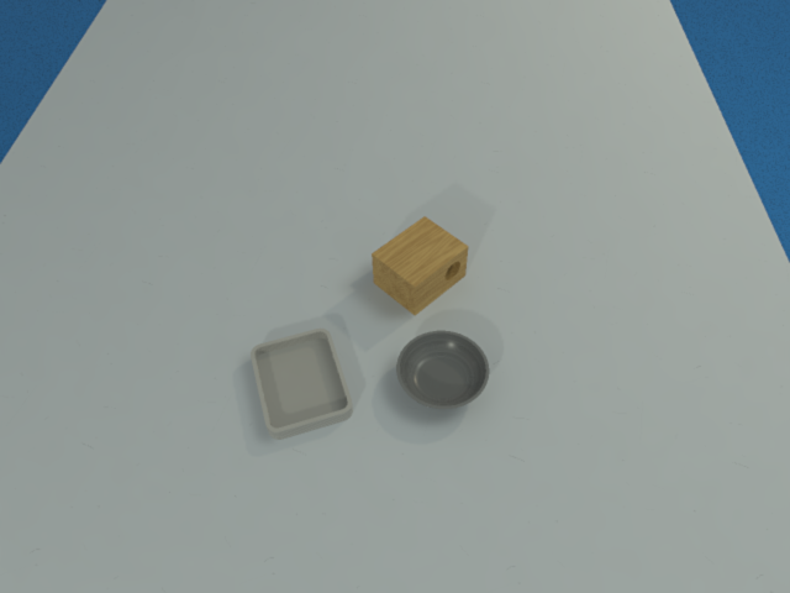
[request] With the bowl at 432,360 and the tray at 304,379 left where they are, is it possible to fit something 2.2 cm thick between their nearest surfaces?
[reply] yes
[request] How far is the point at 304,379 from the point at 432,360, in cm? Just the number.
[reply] 12.5
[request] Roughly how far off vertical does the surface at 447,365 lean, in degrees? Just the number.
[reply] 88
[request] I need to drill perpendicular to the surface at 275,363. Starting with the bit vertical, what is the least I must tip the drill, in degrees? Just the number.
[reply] 0
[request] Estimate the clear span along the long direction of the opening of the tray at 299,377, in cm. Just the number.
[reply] 9.2
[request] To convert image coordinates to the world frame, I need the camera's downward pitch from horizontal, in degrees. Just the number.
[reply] 51
